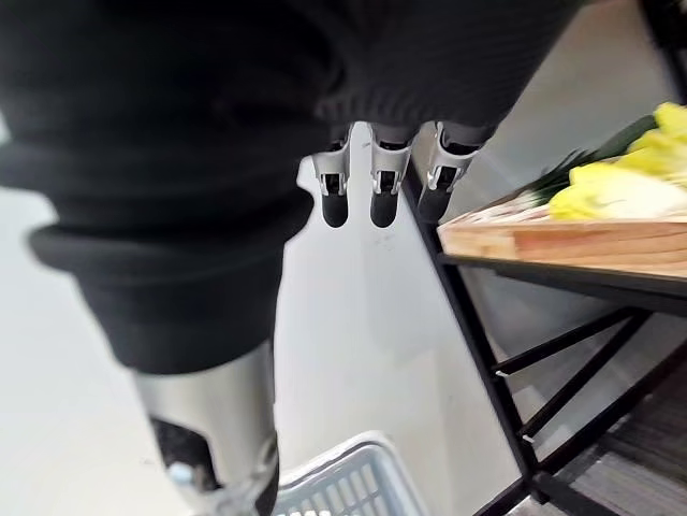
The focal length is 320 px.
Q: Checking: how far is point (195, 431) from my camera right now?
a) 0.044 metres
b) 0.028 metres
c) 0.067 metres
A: c
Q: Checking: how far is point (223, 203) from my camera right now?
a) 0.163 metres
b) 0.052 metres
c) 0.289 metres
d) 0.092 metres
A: b
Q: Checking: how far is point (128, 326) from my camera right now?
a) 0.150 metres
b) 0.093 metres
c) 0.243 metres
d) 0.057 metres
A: d
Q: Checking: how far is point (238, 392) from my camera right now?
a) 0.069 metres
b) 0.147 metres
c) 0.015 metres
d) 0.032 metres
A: a
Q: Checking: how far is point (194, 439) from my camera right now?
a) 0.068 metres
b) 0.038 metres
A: a
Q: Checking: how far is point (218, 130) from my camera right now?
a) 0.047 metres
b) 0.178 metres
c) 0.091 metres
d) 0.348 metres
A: a
